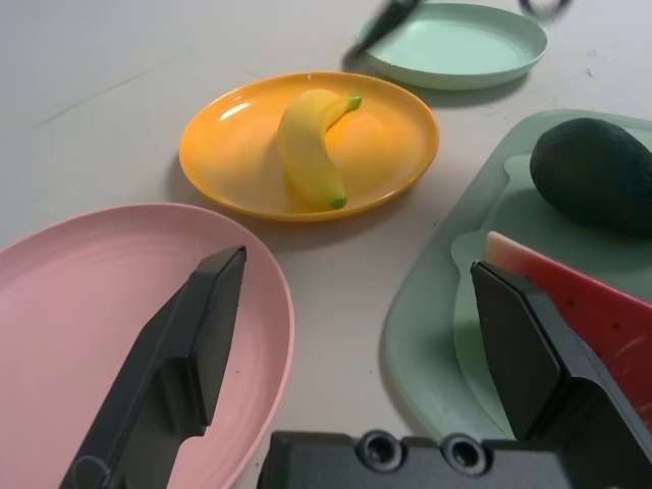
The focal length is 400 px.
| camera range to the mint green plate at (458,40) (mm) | 442 |
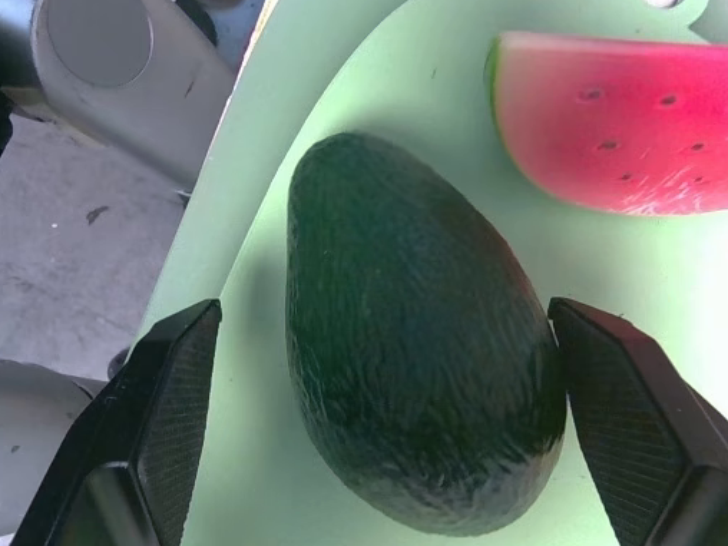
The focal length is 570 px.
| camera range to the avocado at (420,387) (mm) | 104 |
